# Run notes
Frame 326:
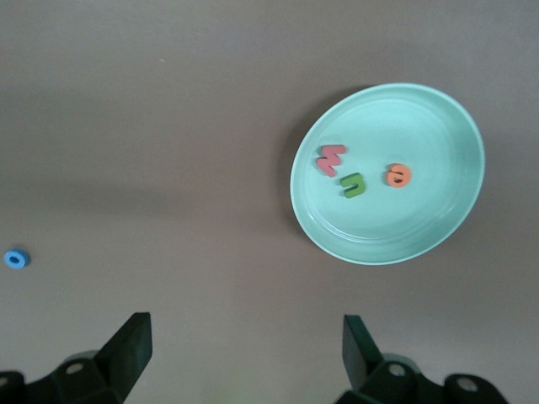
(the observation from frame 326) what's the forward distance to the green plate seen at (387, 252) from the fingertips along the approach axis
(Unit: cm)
21.3 centimeters

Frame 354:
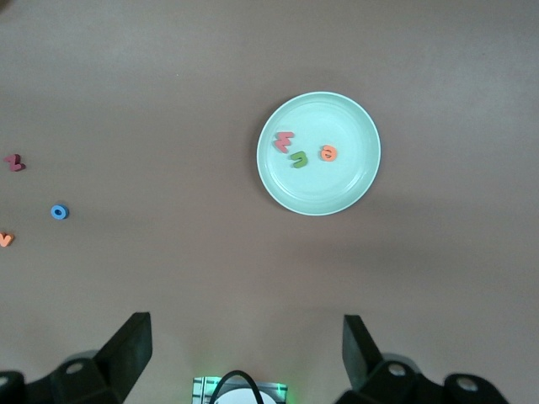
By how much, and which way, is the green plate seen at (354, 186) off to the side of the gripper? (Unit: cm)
15.3 centimeters to the right

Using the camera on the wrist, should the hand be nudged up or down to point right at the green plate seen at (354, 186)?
Up

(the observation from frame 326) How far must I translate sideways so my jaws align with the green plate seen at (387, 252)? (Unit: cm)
14.8 centimeters to the right

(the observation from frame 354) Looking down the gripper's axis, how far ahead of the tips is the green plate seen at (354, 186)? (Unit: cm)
39.0 centimeters

